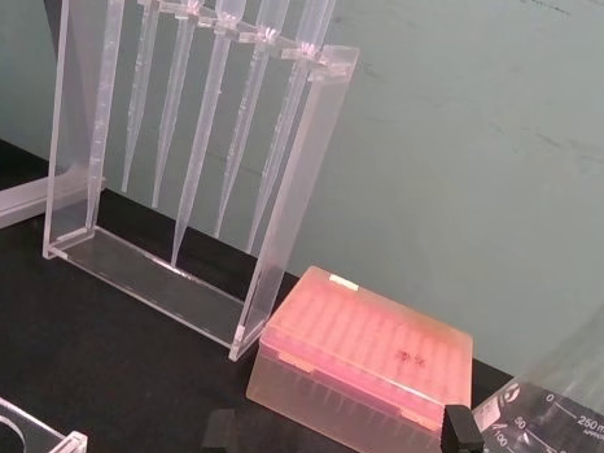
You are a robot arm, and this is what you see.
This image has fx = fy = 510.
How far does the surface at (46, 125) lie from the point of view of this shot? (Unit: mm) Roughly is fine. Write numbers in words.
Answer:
eight hundred thirty-eight millimetres
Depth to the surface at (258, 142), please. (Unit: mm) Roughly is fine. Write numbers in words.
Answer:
seven hundred twenty millimetres
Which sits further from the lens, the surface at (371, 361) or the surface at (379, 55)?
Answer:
the surface at (379, 55)
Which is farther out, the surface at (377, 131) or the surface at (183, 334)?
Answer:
the surface at (377, 131)
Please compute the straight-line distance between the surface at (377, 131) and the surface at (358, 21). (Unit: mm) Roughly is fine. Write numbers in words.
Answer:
one hundred thirty-two millimetres
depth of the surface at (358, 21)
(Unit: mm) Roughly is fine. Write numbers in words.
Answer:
six hundred twenty-three millimetres
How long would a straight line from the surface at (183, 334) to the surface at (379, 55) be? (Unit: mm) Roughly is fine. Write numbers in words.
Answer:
four hundred forty-two millimetres
